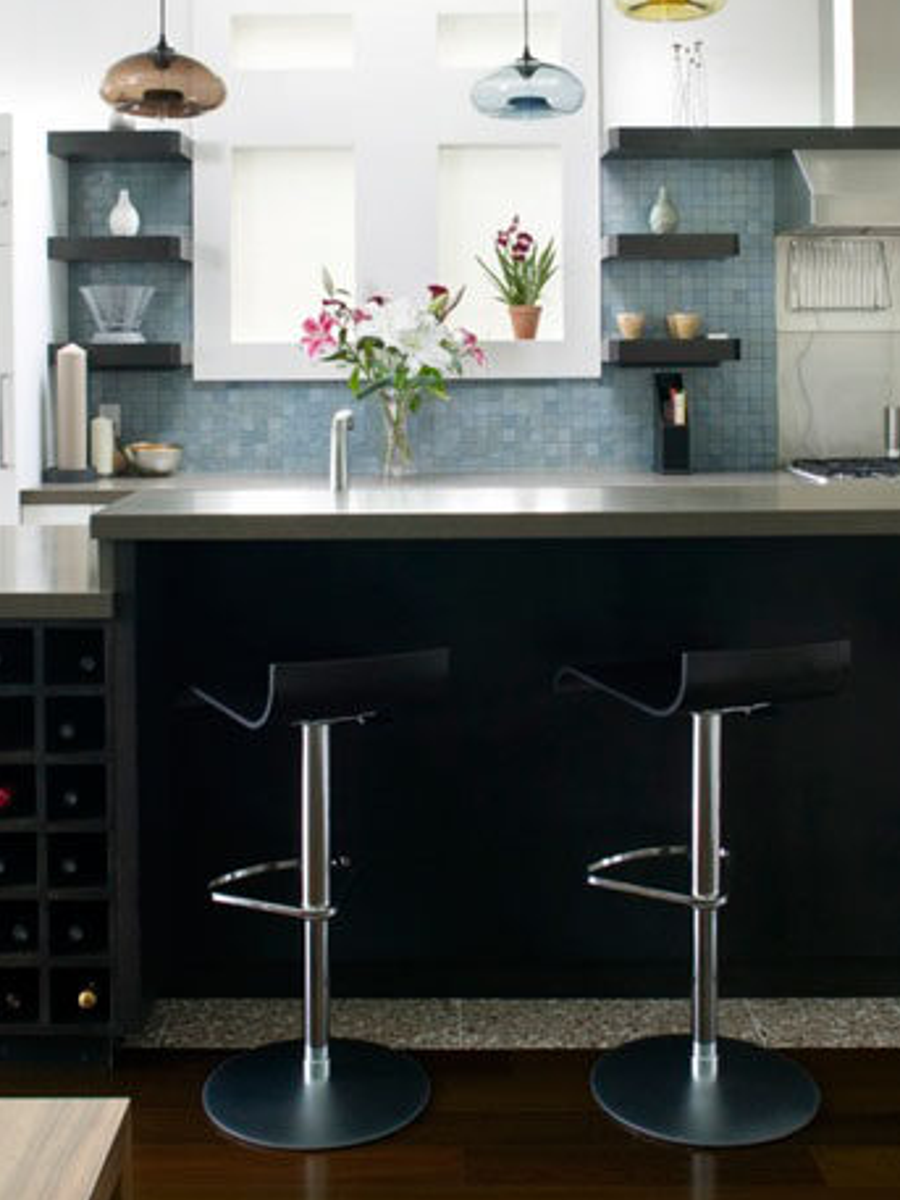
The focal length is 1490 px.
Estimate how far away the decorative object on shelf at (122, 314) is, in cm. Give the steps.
Opposite edges: (78, 294), (156, 294)
Actual span ≈ 27.4 cm
Span in the image = 156 - 78 = 78 px
Distance = focal length * actual span / span in the image = 1490 * 27.4 / 78 = 523.4 cm
